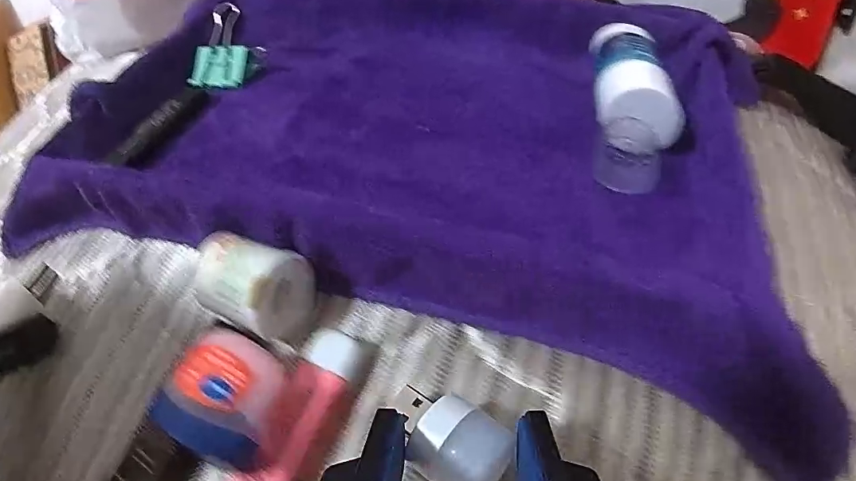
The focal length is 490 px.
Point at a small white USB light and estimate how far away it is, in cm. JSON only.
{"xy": [464, 456], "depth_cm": 10.8}
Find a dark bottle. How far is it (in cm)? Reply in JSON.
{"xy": [140, 475], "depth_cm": 11.8}
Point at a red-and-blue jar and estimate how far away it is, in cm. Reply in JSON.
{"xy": [220, 396], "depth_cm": 11.5}
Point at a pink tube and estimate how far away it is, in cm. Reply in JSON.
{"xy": [300, 420], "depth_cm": 12.8}
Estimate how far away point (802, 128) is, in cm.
23.8
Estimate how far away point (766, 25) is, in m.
0.235
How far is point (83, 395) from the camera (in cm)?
14.3
